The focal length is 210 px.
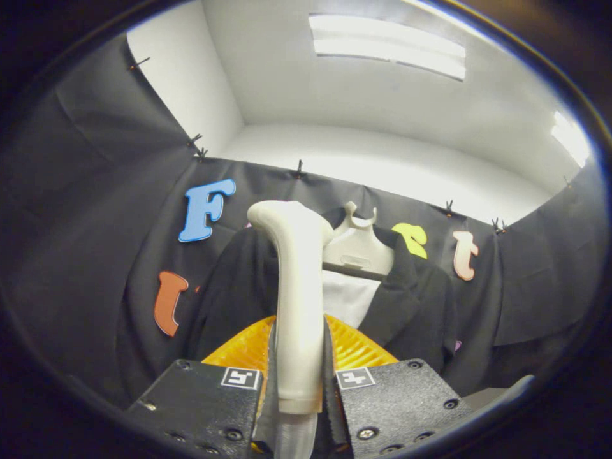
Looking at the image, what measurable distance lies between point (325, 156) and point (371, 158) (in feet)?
1.301

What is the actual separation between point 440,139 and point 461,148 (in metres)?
0.293

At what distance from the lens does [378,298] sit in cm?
24.9

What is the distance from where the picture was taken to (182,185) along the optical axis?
86.8 cm

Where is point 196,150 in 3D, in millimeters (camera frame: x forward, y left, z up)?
(987, 633, 528)

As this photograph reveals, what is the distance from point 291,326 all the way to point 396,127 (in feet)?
7.373

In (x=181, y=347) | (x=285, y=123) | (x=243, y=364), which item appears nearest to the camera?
(x=243, y=364)

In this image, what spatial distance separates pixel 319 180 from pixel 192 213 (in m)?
0.634

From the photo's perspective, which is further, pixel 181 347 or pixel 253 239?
pixel 253 239

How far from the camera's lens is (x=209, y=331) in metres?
0.204

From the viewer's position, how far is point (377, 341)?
0.670ft

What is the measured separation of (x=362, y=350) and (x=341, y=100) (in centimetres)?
216.9

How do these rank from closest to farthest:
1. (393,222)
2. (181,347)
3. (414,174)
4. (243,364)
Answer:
(243,364), (181,347), (393,222), (414,174)

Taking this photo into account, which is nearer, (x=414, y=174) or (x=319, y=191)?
(x=319, y=191)

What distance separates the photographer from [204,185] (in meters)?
0.917

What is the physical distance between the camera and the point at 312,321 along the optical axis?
10.5cm

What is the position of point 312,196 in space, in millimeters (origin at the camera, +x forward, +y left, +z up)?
(957, -32, 177)

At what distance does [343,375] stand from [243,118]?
268.0 centimetres

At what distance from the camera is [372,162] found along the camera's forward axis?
1.566 meters

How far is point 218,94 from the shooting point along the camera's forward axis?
4.795 feet

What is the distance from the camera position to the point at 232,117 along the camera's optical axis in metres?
1.863

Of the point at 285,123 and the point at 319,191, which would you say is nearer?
the point at 319,191

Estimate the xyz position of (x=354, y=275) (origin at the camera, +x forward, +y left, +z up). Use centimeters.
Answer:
(28.5, -7.0, -7.5)
